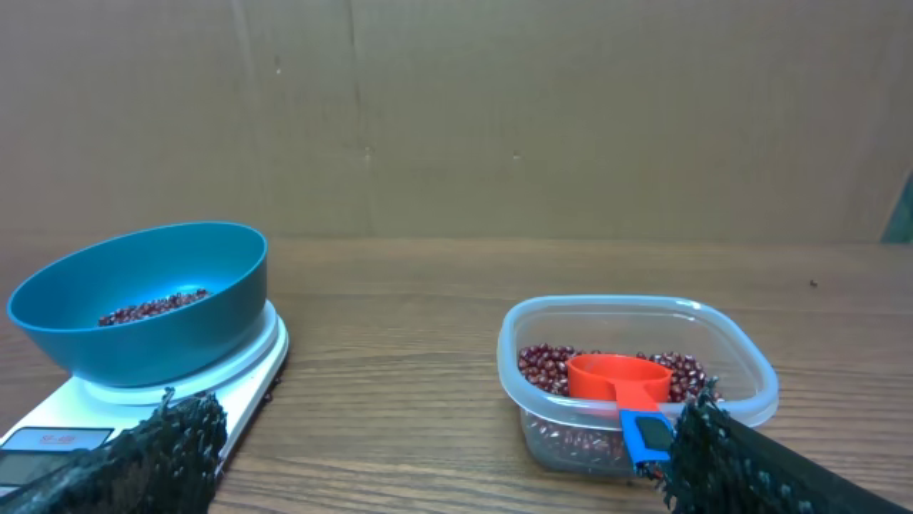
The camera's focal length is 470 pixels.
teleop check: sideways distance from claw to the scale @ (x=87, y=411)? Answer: 10.2 inches to the left to line up with the scale.
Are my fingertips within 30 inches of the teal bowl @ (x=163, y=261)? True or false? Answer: true
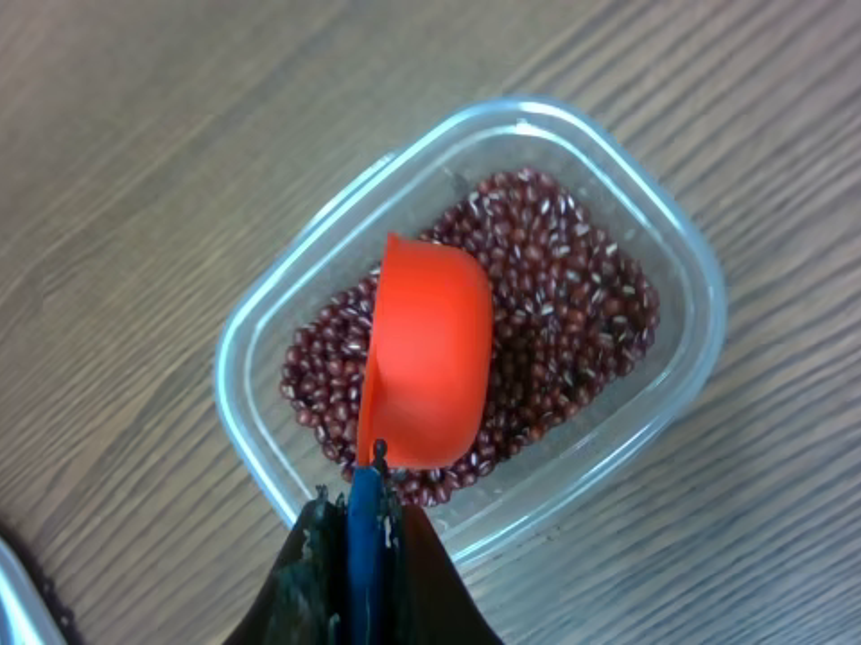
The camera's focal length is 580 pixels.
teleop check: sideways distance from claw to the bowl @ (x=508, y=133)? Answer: 1.6 inches to the right to line up with the bowl @ (x=508, y=133).
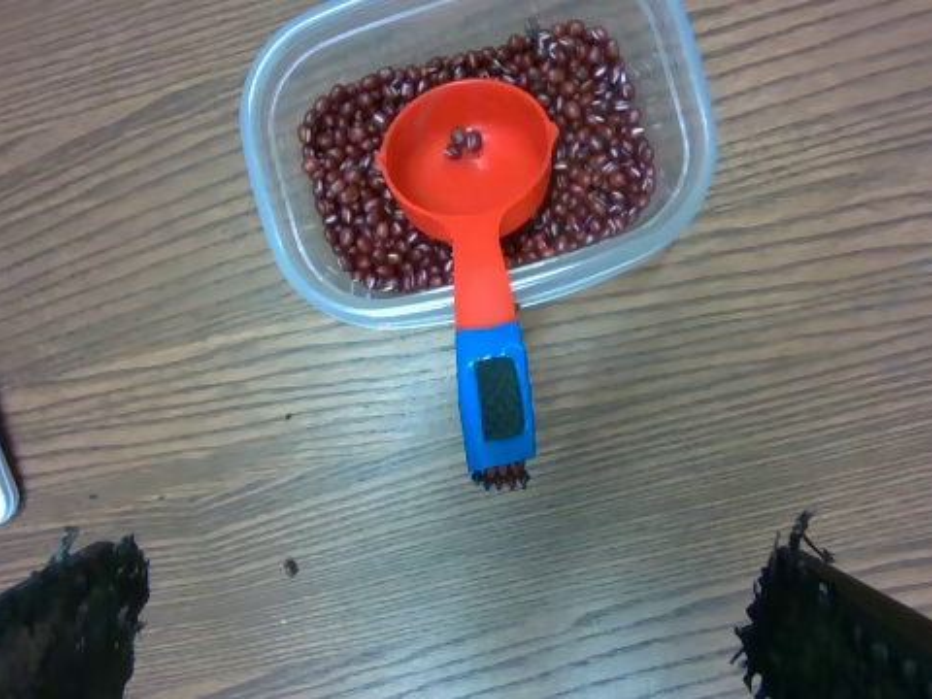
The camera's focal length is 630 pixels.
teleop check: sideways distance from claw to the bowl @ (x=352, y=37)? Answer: 1.5 inches to the left to line up with the bowl @ (x=352, y=37).
